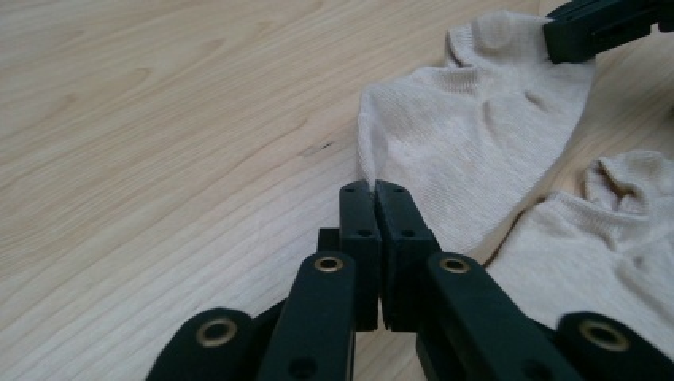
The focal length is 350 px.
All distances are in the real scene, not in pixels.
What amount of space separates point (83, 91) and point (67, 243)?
9.9 cm

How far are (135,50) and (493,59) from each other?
0.216m

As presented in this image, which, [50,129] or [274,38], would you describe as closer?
[50,129]

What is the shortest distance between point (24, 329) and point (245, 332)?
120 millimetres

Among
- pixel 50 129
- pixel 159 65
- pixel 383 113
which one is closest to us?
pixel 383 113

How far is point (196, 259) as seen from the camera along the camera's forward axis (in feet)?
0.465

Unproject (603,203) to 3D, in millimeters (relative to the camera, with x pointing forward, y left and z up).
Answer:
(153, -119, -6)

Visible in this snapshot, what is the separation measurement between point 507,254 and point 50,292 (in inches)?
7.18

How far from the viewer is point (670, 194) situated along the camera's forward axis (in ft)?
0.519

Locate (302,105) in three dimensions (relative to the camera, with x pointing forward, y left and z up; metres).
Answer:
(0.195, 0.019, 0.048)

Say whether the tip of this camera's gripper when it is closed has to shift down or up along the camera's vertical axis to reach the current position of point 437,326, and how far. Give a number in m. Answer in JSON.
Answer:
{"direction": "down", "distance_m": 0.020}

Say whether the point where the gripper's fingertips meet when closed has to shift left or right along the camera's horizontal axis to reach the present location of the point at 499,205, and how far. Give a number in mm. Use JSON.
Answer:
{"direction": "right", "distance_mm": 56}

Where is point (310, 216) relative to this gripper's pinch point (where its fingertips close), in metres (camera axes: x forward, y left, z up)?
(0.042, 0.021, -0.004)

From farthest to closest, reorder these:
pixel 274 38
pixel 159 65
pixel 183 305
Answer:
pixel 274 38 > pixel 159 65 > pixel 183 305

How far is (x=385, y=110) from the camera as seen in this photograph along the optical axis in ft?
0.505

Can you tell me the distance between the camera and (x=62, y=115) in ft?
0.602

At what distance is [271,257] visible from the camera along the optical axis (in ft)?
0.471

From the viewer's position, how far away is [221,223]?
0.152 m

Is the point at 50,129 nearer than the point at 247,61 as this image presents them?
Yes

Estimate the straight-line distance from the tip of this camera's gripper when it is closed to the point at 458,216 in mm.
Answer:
41

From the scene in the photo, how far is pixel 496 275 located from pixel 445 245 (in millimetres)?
28

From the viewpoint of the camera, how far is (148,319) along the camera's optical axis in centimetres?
12.8

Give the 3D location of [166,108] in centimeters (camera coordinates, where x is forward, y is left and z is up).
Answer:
(18.9, 9.4, 4.5)

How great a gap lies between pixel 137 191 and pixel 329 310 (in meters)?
0.136

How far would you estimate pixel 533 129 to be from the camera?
16.8cm

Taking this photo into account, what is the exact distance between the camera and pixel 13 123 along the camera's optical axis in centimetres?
17.9
